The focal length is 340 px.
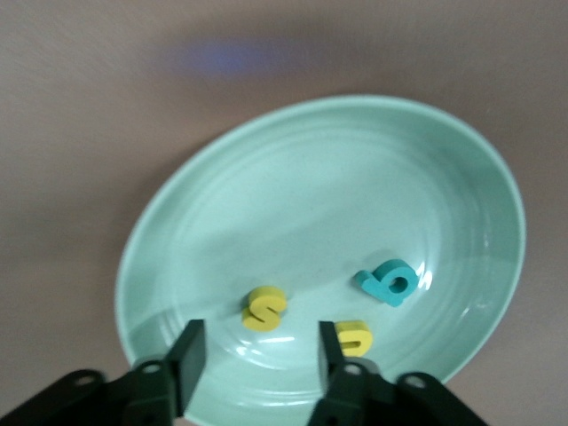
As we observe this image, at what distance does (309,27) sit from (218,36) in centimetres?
3.6

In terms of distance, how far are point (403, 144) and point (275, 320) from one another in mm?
111

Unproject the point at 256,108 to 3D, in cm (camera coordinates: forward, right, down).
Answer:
(14.6, -1.2, -4.5)

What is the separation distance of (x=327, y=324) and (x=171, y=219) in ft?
0.27

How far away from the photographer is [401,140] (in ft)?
0.51

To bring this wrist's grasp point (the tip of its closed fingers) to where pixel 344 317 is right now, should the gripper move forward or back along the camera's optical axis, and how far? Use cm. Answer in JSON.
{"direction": "forward", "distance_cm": 3.8}

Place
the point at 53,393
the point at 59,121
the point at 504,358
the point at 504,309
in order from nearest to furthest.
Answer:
the point at 53,393 → the point at 59,121 → the point at 504,309 → the point at 504,358

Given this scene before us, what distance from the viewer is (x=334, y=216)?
17.2cm

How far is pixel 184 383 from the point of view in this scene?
126 millimetres

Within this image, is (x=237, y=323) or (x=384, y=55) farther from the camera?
(x=237, y=323)

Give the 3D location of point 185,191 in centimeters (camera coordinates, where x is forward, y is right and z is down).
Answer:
(14.0, -4.1, -0.9)

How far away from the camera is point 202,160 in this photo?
128 millimetres

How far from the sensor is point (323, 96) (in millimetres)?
149

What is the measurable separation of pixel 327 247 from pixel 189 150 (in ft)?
0.27

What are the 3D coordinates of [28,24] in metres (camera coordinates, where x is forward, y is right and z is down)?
(0.120, -0.091, -0.067)

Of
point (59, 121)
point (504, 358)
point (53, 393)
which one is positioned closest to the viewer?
point (53, 393)

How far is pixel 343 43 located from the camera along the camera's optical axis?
14.1cm

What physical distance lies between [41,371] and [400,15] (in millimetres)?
249

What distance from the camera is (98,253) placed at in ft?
0.53

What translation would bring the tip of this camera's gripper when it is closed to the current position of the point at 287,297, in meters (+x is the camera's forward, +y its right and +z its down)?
(0.025, 0.011, -0.014)

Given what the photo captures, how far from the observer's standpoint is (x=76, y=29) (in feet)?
0.41

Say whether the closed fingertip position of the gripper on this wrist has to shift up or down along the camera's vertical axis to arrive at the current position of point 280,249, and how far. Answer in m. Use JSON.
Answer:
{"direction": "up", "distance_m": 0.042}

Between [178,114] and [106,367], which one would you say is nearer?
[178,114]

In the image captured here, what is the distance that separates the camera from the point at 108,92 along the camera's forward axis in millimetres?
134

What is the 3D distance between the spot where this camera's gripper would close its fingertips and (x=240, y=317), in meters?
0.03

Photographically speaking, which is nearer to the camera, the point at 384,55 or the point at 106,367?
the point at 384,55

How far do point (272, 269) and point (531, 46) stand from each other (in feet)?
0.53
